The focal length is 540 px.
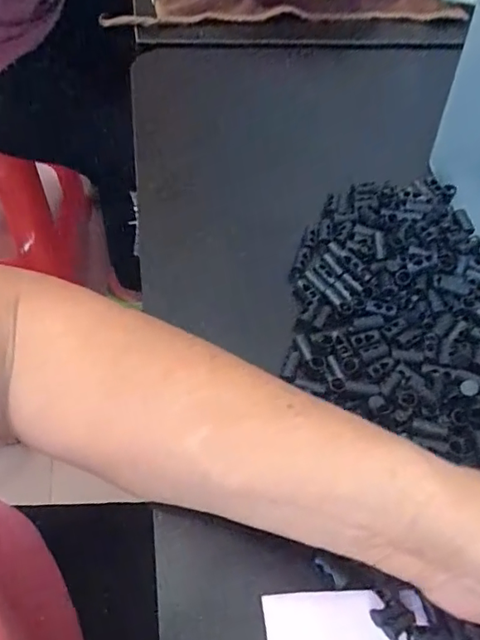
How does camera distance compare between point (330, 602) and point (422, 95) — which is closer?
point (330, 602)

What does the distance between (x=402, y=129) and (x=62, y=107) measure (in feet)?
1.61

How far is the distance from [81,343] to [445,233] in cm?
25.9

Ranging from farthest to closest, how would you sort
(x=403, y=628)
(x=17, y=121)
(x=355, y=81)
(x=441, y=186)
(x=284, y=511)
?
(x=17, y=121)
(x=355, y=81)
(x=441, y=186)
(x=403, y=628)
(x=284, y=511)

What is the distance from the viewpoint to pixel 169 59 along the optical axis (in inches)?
20.24

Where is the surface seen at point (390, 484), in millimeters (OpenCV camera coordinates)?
(56, 63, 206)

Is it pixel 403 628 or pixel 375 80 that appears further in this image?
pixel 375 80

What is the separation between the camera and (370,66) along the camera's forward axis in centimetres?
56.0

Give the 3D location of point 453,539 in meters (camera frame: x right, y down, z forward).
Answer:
(0.075, 0.078, 0.191)

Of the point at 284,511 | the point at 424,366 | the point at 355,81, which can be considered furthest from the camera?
the point at 355,81

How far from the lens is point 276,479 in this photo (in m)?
0.22

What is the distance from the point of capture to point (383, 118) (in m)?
0.58

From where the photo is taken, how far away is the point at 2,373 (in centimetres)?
24.9

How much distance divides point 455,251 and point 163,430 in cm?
24.2

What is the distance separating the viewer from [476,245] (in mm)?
383

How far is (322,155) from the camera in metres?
0.59

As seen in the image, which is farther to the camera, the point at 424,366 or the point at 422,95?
the point at 422,95

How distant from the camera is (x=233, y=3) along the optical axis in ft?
1.77

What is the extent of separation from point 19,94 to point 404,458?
31.31 inches

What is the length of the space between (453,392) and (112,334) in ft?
0.62

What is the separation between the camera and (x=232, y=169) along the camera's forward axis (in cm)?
59.1

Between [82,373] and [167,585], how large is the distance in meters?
0.12

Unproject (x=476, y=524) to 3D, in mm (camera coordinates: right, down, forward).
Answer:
(81, 71, 189)
